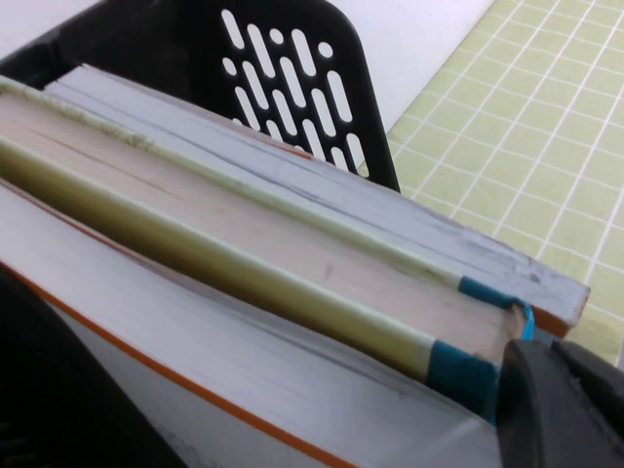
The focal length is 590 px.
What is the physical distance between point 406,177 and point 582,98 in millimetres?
239

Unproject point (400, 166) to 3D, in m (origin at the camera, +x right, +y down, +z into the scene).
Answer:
(0.086, -0.074, 0.595)

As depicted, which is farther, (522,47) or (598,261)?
(522,47)

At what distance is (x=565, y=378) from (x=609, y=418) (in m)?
0.010

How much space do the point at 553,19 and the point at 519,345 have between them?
779 mm

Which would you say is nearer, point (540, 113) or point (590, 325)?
point (590, 325)

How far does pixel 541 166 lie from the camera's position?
0.589 m

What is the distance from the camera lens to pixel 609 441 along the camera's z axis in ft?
0.260

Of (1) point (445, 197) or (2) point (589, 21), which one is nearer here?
(1) point (445, 197)

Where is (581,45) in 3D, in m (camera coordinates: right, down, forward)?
(0.326, -0.238, 0.733)

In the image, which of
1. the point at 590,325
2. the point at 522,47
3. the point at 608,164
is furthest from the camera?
the point at 522,47

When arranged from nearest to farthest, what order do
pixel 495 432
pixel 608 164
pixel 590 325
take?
pixel 495 432 → pixel 590 325 → pixel 608 164

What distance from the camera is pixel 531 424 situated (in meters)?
0.087

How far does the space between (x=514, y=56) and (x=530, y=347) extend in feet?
2.244

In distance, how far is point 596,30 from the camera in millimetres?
754

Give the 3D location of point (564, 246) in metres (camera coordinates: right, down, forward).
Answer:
(0.217, 0.006, 0.521)

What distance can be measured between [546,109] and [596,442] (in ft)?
2.075

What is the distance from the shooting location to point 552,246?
0.521m

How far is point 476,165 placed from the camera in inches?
23.35

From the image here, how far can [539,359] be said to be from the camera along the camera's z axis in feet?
0.344

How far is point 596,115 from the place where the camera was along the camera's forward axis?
0.640 metres

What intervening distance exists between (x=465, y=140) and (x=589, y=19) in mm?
313

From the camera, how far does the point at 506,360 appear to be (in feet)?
0.362
